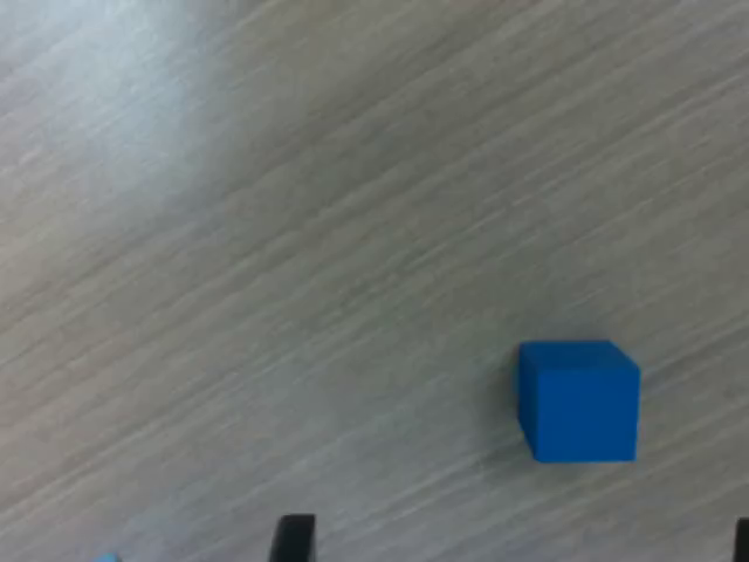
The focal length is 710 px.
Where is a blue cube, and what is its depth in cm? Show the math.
Location: (578, 386)
Opposite edges: (519, 401), (638, 401)
Size in the image = 638 - 519 = 119 px
Actual size ≈ 3.3 cm
Depth = focal length × actual size / size in the image = 710 × 3.3 / 119 = 19.7 cm
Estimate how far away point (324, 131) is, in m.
0.196
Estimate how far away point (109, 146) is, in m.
0.198
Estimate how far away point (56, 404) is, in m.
0.214
